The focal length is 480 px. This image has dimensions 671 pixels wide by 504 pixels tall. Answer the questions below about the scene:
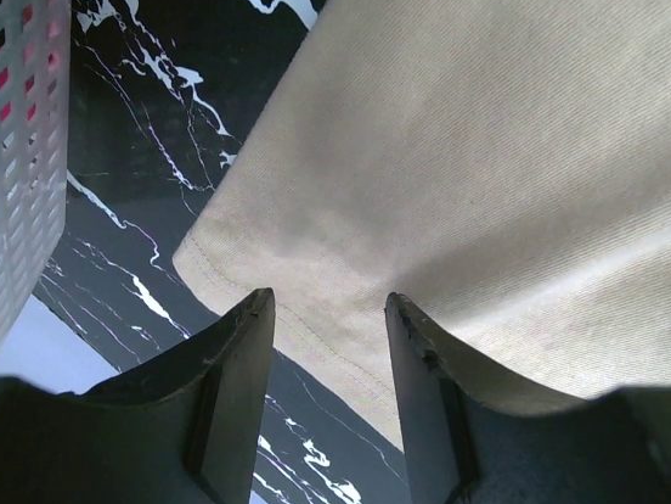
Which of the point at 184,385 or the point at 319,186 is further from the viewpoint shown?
the point at 319,186

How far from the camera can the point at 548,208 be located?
121 millimetres

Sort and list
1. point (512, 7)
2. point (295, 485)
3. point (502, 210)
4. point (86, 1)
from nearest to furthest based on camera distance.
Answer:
point (512, 7) < point (502, 210) < point (86, 1) < point (295, 485)

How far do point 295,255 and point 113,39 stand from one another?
0.094 m

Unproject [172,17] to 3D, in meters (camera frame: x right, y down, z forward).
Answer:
(-0.048, -0.069, 0.138)

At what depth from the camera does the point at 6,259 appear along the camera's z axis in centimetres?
15.6

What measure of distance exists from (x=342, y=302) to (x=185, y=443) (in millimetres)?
114

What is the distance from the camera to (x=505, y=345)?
0.508 feet

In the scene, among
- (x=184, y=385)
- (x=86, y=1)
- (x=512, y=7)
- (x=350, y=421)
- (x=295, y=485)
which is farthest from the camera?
(x=295, y=485)

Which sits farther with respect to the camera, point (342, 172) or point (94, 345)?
point (94, 345)

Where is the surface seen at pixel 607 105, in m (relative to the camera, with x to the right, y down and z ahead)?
(0.059, -0.032, 0.101)

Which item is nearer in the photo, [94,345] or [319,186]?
[319,186]

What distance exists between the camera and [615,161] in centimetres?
10.7

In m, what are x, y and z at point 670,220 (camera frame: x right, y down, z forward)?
(0.078, -0.007, 0.109)

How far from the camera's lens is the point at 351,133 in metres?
0.134

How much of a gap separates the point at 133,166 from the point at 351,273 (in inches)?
3.86

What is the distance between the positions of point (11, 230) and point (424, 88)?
0.136 metres

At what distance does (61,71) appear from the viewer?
0.487ft

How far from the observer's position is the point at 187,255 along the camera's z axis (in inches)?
7.68

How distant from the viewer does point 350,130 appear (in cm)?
13.3

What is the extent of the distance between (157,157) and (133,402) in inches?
5.30

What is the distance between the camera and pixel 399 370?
13.3 cm

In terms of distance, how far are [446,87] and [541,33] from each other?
0.93 inches
